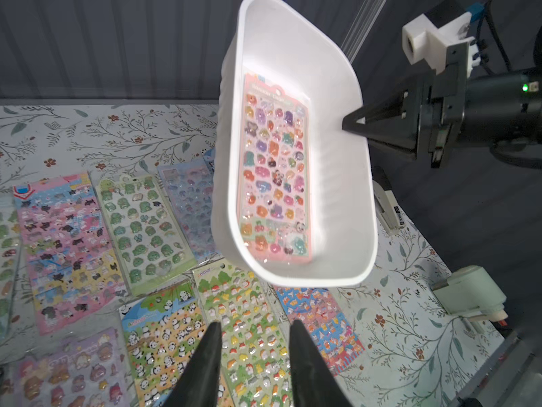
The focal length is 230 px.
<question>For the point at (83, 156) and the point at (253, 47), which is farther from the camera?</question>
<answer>the point at (83, 156)</answer>
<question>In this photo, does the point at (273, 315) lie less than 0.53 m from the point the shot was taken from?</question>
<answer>yes</answer>
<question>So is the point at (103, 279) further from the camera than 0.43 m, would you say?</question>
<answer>no</answer>
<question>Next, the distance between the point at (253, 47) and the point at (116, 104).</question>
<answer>0.388 m</answer>
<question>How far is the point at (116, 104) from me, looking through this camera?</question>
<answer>0.469 m</answer>
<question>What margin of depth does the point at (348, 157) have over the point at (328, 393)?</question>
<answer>0.200 m</answer>
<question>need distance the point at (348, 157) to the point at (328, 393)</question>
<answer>0.232 m</answer>
